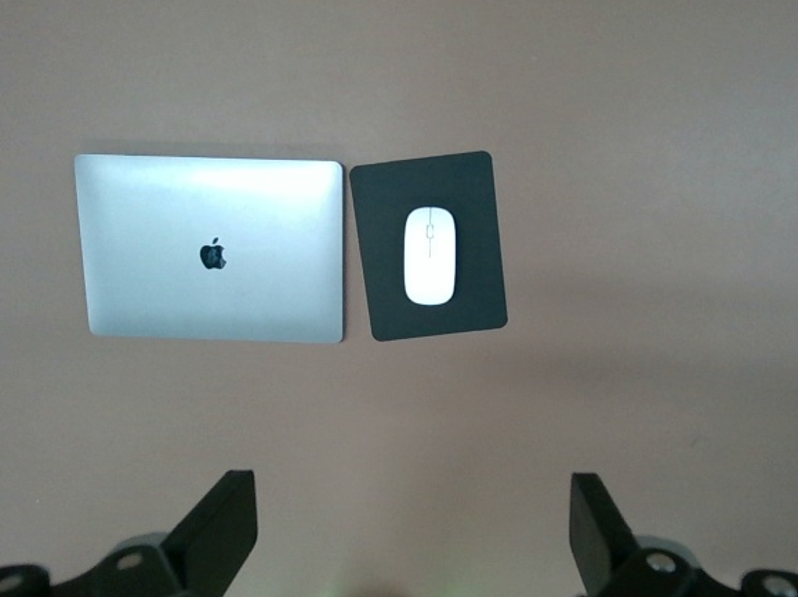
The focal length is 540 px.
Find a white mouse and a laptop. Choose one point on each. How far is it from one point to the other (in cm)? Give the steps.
White mouse: at (431, 233), depth ≈ 60.6 cm
Laptop: at (222, 250), depth ≈ 61.9 cm
Offset in the image plane ≈ 24.3 cm
Depth offset = 61.9 - 60.6 = 1.3 cm
Straight-line distance = √(offset in the image plane² + depth offset²) = √(24.3² + 1.3²) = 24.3 cm
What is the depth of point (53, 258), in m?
0.629
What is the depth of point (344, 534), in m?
0.695
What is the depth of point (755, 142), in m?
0.614
